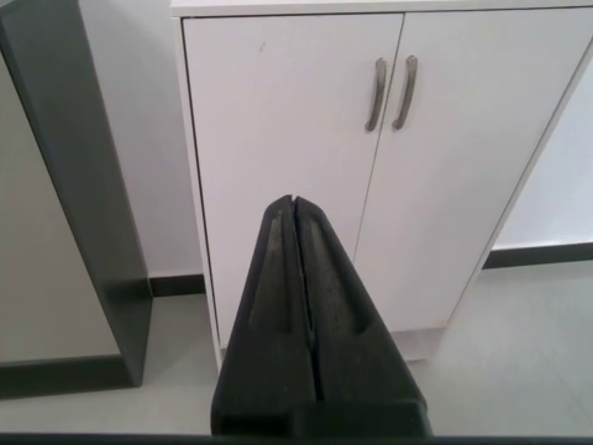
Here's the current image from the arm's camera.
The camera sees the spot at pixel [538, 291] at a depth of 1365 mm.
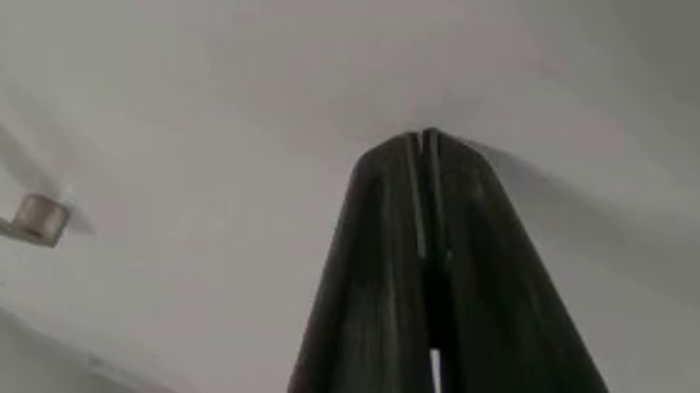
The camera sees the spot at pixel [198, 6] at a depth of 188 mm.
